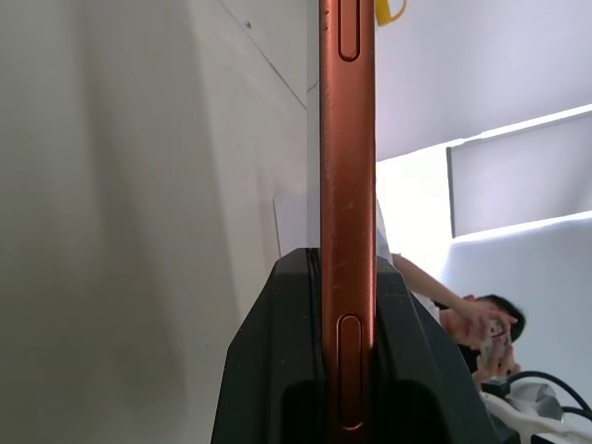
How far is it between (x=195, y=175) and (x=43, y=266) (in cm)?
7.8

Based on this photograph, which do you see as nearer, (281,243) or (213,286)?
(213,286)

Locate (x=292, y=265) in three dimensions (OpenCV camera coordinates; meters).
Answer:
(-0.001, 0.009, 0.082)

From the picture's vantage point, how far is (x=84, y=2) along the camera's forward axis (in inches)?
4.62

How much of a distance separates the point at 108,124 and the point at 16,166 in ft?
0.11

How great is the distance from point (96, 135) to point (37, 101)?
0.057ft

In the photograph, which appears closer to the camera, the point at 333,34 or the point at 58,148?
the point at 333,34

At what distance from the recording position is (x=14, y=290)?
8.0 centimetres

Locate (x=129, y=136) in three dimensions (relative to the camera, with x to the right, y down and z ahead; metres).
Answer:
(-0.052, -0.027, 0.122)

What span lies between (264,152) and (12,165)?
165mm

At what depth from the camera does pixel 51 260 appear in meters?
0.09

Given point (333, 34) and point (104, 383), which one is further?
point (104, 383)

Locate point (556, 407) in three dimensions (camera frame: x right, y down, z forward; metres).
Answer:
(0.197, 0.141, 0.294)

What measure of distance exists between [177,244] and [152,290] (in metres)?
0.02

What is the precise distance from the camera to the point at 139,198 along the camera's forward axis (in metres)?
0.12

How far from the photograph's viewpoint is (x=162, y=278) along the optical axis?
0.398 ft

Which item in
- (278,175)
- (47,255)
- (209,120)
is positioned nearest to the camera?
(47,255)

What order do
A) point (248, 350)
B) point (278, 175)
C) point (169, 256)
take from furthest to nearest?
point (278, 175) → point (169, 256) → point (248, 350)

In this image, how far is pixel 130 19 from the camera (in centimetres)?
13.7

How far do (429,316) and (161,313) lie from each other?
0.264 feet

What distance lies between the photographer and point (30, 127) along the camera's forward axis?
0.09 metres

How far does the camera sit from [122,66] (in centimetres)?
12.7

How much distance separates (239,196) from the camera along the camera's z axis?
0.19 m
